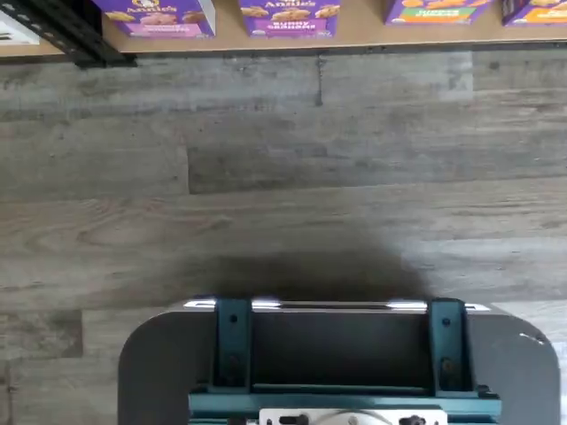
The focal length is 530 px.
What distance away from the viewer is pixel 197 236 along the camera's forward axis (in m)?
0.944

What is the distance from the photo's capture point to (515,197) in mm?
932

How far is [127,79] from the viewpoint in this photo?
94.7 cm

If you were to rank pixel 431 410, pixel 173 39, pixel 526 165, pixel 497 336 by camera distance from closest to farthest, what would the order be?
pixel 431 410 < pixel 497 336 < pixel 173 39 < pixel 526 165

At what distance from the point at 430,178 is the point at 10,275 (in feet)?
2.494

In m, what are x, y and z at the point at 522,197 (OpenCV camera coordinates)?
(0.401, -0.042, 0.932)

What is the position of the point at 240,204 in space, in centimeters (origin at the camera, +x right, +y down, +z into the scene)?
(-8.9, -3.0, 94.2)

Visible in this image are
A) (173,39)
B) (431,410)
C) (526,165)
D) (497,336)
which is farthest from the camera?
(526,165)

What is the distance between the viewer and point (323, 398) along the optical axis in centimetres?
54.5

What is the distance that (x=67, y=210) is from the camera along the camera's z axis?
95.1cm

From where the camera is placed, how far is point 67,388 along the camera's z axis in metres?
0.953

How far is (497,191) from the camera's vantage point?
0.933 m

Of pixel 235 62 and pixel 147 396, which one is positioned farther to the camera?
pixel 235 62

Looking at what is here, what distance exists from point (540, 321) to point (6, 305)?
93.8cm

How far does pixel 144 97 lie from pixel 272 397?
612mm

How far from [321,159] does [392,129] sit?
0.445 ft

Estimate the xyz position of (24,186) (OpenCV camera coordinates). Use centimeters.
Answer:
(-47.2, -6.3, 95.2)

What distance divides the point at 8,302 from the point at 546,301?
3.095 feet

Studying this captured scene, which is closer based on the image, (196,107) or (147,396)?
(147,396)

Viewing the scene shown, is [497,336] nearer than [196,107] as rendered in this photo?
Yes

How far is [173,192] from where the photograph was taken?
945mm

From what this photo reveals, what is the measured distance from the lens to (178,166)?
0.945m

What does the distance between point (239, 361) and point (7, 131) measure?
0.658m
